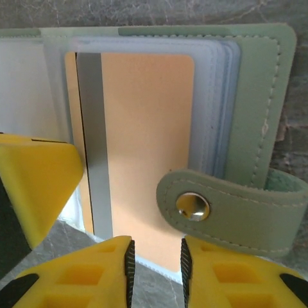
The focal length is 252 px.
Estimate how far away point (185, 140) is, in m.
0.08
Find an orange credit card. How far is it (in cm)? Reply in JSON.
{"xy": [142, 141], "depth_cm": 9.2}
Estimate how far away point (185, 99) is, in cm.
7.8
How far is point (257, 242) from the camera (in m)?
0.07
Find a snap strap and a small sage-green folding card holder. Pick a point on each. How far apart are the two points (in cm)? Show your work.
Snap strap: pixel (238, 206), depth ≈ 6.9 cm
Small sage-green folding card holder: pixel (257, 96), depth ≈ 7.3 cm
Offset across the image ≈ 3.2 cm
Depth offset = 7.3 − 6.9 = 0.4 cm
Total distance = √(offset across the image² + depth offset²) = √(3.2² + 0.4²) = 3.2 cm
